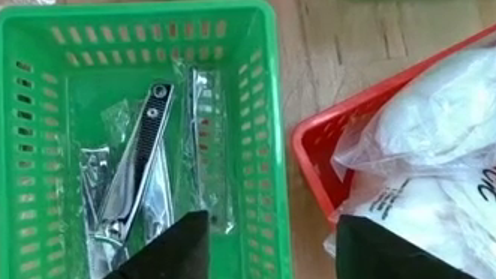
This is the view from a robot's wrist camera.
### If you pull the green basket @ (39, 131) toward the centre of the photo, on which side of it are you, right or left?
Right.

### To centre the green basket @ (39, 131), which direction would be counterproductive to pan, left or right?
Right.

